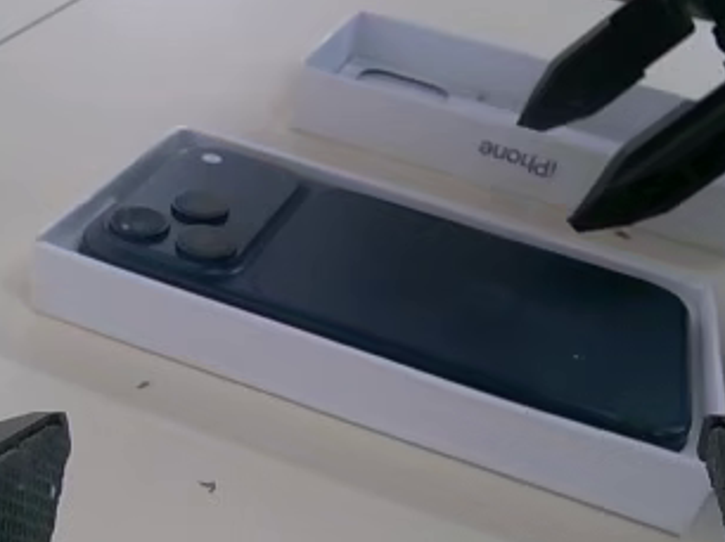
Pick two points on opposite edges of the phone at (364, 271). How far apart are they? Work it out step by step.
Actual span ≈ 15.5 cm
Endpoints: (127, 195), (690, 377)
Span in the image = √((690 - 127)² + (377 - 195)²) = 592 px
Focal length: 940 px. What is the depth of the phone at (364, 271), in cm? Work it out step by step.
Distance = focal length · actual span / span in the image = 940 · 15.5 / 592 = 24.6 cm
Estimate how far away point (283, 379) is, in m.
0.231
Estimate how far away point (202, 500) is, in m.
0.202
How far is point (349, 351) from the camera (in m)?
0.221
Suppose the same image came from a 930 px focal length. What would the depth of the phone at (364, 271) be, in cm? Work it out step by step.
Distance = focal length · actual span / span in the image = 930 · 15.5 / 592 = 24.3 cm
